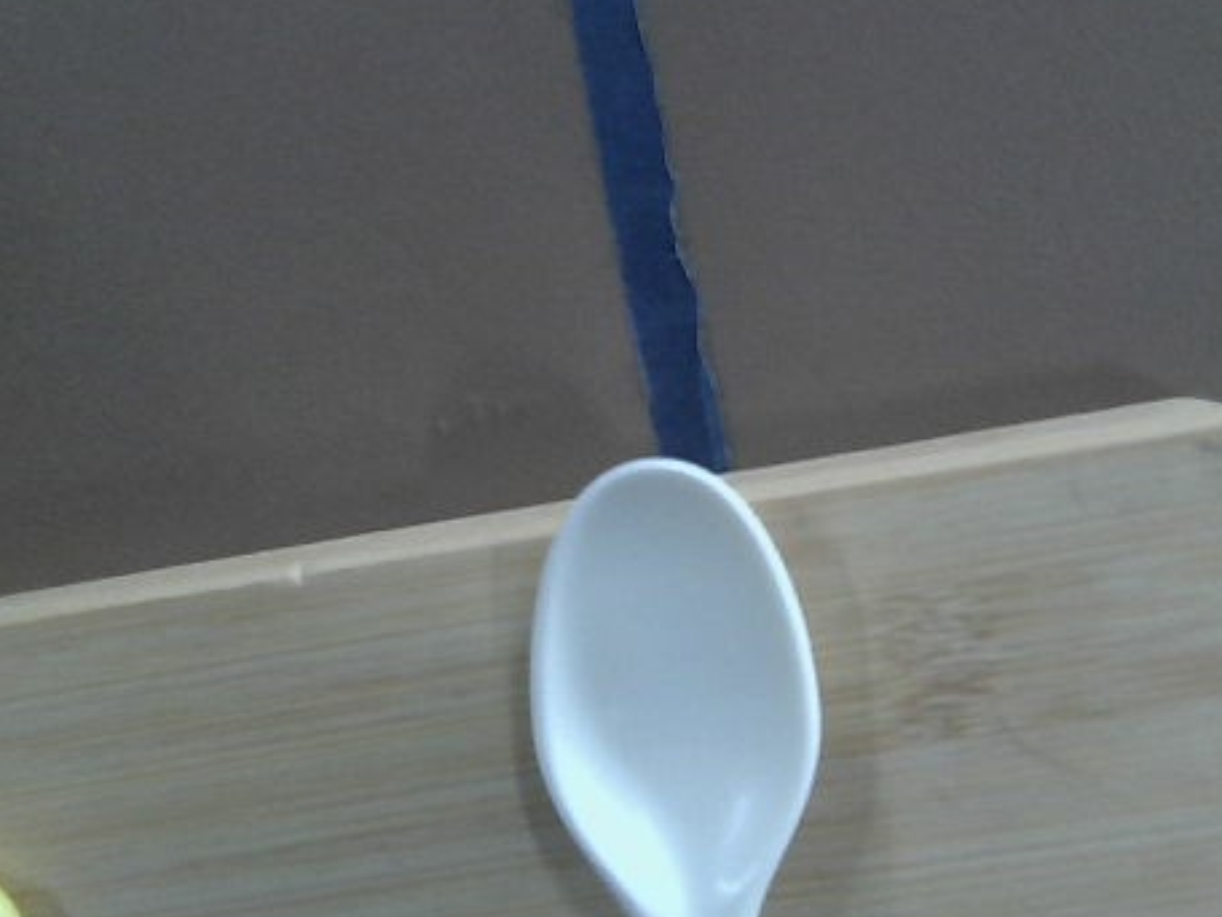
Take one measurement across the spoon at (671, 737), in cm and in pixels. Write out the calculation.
Actual span ≈ 3.3 cm
Edge pixels: (534, 737), (821, 737)
Apparent span = 821 - 534 = 287 px
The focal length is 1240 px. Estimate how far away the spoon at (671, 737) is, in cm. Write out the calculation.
Depth = focal length * actual span / apparent span = 1240 * 3.3 / 287 = 14.3 cm
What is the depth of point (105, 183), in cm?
17.0
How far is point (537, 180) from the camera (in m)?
0.17
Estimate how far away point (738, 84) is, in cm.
16.6
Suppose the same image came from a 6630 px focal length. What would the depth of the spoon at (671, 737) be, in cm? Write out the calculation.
Depth = focal length * actual span / apparent span = 6630 * 3.3 / 287 = 76.2 cm
